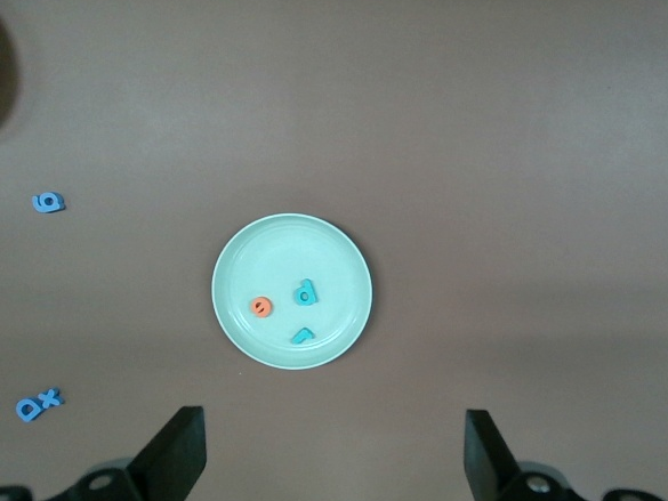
With the gripper as reference, the mint-green plate at (286, 250) sits to the left.
The remaining forward travel before the fingers are even with the mint-green plate at (286, 250) is 0.400 m.
In this camera frame, the fingers aim at the mint-green plate at (286, 250) once they move up.
